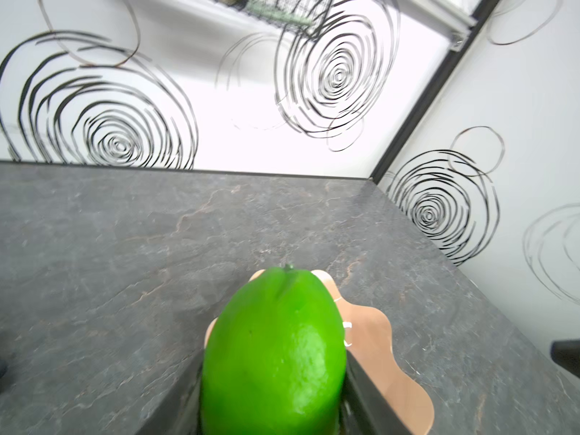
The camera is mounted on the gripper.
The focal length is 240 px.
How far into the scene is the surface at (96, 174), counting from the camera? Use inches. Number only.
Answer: 16.4
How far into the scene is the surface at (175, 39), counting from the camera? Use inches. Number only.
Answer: 16.3
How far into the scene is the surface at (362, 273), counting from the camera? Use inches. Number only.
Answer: 19.4
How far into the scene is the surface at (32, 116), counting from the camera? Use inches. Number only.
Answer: 15.2
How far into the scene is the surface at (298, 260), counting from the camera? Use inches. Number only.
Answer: 17.7
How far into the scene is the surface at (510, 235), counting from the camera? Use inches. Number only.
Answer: 23.6
